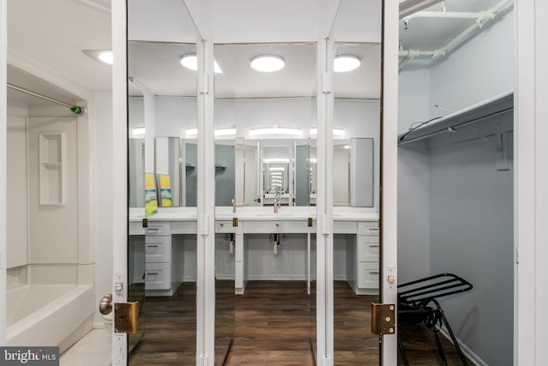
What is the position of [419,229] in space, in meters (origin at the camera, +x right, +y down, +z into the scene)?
(1.41, 0.45, 2.33)

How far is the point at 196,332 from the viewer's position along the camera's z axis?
132 centimetres

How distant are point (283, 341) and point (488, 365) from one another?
147 centimetres

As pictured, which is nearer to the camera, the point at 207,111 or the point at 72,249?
the point at 207,111

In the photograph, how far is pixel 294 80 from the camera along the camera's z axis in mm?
2809

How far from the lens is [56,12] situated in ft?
4.25

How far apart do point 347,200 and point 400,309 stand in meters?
0.93

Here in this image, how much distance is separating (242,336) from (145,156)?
6.13 ft

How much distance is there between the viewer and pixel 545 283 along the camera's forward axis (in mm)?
697

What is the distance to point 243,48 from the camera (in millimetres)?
2475

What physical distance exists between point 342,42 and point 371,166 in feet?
2.37

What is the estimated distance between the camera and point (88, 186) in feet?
6.57

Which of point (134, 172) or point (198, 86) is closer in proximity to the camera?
point (134, 172)

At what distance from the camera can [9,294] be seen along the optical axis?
76.3 inches

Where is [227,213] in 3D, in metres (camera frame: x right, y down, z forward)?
(-0.41, 0.27, 2.11)

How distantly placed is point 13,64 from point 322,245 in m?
2.20

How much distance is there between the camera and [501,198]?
164 centimetres

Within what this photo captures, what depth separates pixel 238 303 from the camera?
2707mm

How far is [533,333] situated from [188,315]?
1.33 metres

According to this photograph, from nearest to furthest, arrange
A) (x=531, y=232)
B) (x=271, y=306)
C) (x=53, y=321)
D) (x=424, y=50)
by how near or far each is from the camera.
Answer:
(x=531, y=232) → (x=53, y=321) → (x=424, y=50) → (x=271, y=306)

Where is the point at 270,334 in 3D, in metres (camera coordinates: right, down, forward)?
(-0.03, 1.33, 2.10)

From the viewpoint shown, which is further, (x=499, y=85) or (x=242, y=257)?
(x=242, y=257)

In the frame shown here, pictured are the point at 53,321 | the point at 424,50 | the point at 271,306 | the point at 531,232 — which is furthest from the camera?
the point at 271,306
